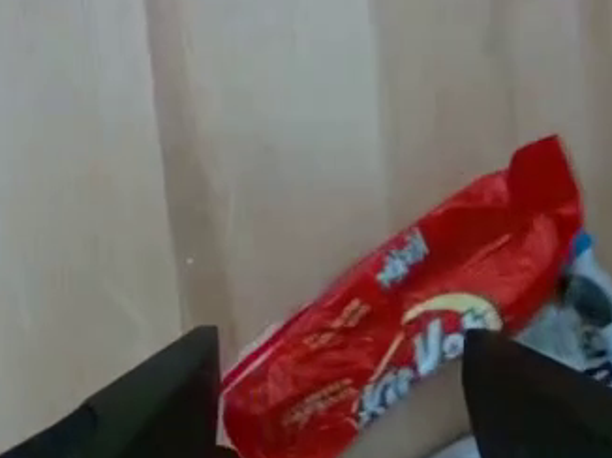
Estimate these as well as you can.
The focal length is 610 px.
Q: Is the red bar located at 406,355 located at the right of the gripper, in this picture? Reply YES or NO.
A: YES
